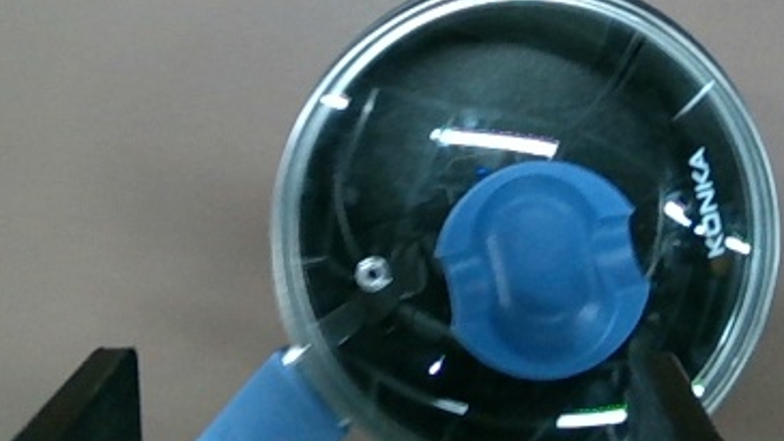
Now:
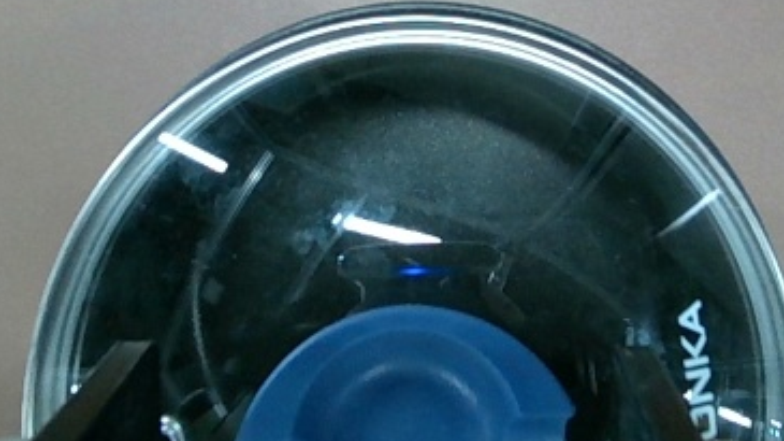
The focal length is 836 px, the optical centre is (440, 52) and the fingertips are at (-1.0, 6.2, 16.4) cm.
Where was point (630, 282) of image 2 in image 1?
[654, 141]
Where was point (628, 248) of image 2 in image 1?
[650, 122]
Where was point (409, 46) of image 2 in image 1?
[485, 5]
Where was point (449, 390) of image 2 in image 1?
[555, 208]
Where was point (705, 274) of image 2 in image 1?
[704, 132]
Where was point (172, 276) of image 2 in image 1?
[355, 174]
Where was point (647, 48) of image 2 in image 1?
out of view
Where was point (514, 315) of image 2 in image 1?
[585, 163]
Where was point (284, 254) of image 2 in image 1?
[430, 149]
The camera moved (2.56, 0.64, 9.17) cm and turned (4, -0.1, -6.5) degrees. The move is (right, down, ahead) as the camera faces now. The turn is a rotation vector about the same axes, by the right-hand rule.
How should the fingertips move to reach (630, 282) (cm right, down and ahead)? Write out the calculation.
Same point in image 1: (654, 141)
Lens distortion: small
Without the rotation = (654, 141) rotated by (-4, 0.1, 6.5) degrees = (643, 225)
Disparity in y = 225 - 282 = -57 px
Pixels from centre = 225 - 52 = 173 px
Depth = (focal length * move down - pixels from centre * move ahead) / disparity = (836 * 0.64 - 173 * 9.17) / (-57) = (535.04 - 1586.41) / (-57) = -1051.37 / (-57) = 18.4 cm
Right of the camera = (x - centre x) * depth / focal length = (630 - 440) * 18.4 / 836 = 4.2 cm
Down from the camera = (y - centre y) * depth / focal length = (282 - 52) * 18.4 / 836 = 5.1 cm
Offset = (right, down, depth) - fingertips = (4.2, 5.1, 18.4) - (-1.0, 6.2, 16.4) = (5.2, -1.1, 2.0) cm
Would closing now pinch that exact spot? no
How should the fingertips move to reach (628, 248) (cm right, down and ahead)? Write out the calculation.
Same point in image 1: (650, 122)
Lens distortion: small
Without the rotation = (650, 122) rotated by (-4, 0.1, 6.5) degrees = (641, 205)
Disparity in y = 205 - 248 = -43 px
Pixels from centre = 205 - 52 = 153 px
Depth = (focal length * move down - pixels from centre * move ahead) / disparity = (836 * 0.64 - 153 * 9.17) / (-43) = (535.04 - 1403.01) / (-43) = -867.97 / (-43) = 20.2 cm
Right of the camera = (x - centre x) * depth / focal length = (628 - 440) * 20.2 / 836 = 4.5 cm
Down from the camera = (y - centre y) * depth / focal length = (248 - 52) * 20.2 / 836 = 4.7 cm
Offset = (right, down, depth) - fingertips = (4.5, 4.7, 20.2) - (-1.0, 6.2, 16.4) = (5.5, -1.5, 3.8) cm
Would closing now pinch that exact spot? no
